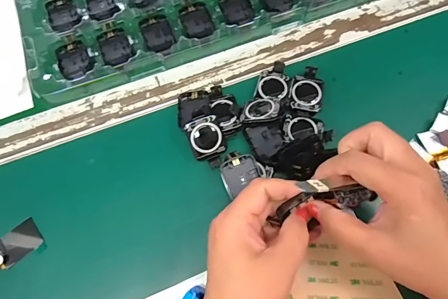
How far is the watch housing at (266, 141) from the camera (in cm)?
33.9
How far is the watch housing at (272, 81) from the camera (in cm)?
36.5
